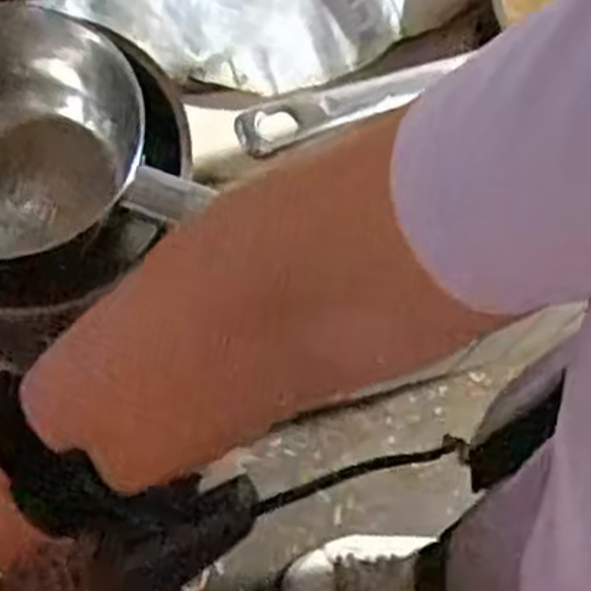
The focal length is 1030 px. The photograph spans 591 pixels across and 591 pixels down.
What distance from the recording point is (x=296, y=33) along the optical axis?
0.61m

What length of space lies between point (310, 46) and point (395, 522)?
75.5 cm

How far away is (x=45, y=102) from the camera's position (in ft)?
1.93

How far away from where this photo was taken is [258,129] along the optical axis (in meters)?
0.52

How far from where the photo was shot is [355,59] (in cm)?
61.8

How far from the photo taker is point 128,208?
0.50 m

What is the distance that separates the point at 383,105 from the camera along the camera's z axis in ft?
1.75

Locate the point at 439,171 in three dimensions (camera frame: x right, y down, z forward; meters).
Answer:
(0.035, -0.031, 0.254)

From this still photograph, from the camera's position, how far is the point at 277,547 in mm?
1240

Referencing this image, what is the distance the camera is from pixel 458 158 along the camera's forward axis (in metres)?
0.25

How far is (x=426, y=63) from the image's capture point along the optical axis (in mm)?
546

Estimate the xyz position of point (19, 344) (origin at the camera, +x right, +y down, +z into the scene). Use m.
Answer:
(-0.154, 0.027, 0.570)

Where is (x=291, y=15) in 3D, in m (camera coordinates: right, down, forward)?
(-0.002, -0.170, 0.616)
